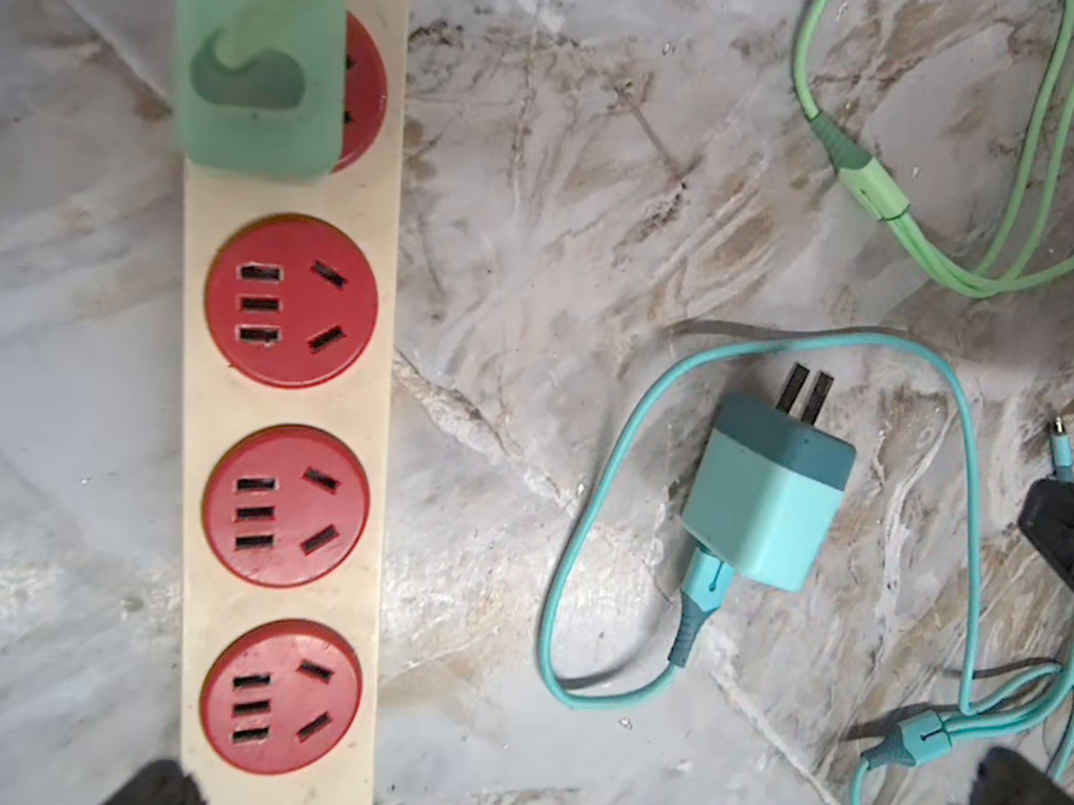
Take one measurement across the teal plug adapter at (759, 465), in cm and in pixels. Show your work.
True size: about 4.1 cm
Edge pixels: (707, 446), (841, 495)
Apparent size = sqrt((841 - 707)^2 + (495 - 446)^2) = 143 px
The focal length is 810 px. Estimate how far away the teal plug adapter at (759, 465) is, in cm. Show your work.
Depth = focal length * true size / apparent size = 810 * 4.1 / 143 = 23.2 cm
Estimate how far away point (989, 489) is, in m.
0.319
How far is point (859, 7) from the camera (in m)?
0.262
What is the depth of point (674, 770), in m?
0.281
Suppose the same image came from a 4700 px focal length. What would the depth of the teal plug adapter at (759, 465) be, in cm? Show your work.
Depth = focal length * true size / apparent size = 4700 * 4.1 / 143 = 134.8 cm
